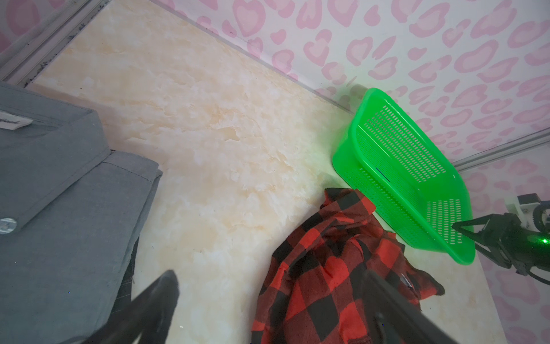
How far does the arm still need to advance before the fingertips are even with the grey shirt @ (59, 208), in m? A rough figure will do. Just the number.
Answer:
0.09
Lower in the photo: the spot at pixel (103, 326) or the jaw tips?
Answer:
the spot at pixel (103, 326)
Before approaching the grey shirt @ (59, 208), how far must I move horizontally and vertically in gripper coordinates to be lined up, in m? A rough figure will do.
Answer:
0.20 to the left and 0.02 down
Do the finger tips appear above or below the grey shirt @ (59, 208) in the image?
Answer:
below
